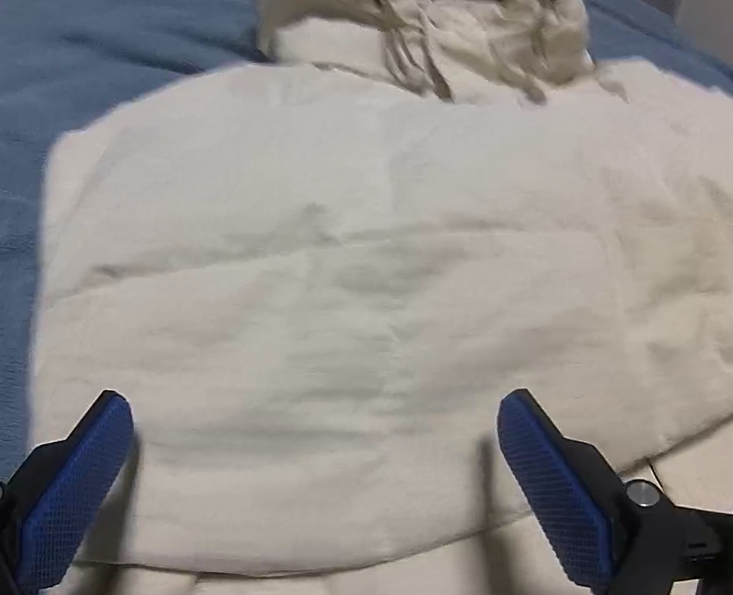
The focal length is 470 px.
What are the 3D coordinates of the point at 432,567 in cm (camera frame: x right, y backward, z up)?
(2.1, -11.8, -7.7)

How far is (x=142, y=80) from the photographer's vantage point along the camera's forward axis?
0.316 meters

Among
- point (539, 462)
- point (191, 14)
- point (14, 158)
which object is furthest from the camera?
point (191, 14)

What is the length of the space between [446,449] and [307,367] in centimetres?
4.8

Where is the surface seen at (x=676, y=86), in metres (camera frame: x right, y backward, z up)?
(0.293, -0.333, 0.185)

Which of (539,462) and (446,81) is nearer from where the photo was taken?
(539,462)

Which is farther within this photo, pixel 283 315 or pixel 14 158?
pixel 14 158

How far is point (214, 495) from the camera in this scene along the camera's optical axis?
0.119 m

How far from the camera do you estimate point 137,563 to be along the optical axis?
105 millimetres

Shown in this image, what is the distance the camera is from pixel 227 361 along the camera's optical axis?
14.0 cm

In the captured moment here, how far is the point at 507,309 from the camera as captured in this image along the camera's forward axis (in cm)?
15.5

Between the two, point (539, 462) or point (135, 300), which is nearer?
point (539, 462)

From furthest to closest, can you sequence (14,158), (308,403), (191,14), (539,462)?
(191,14) > (14,158) > (308,403) > (539,462)

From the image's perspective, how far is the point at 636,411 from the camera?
0.142m

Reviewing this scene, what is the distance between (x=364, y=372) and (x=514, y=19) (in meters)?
0.296

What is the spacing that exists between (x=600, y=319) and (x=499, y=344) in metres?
0.044

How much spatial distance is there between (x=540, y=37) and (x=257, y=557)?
367 millimetres

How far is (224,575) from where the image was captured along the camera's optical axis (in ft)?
0.368

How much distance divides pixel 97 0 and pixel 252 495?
0.604 metres

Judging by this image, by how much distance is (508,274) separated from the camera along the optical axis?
164 mm

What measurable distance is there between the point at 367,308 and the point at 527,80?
0.262 m

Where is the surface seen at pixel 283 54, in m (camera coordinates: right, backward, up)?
(-0.058, -0.311, 0.179)

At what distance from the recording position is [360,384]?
0.457 feet
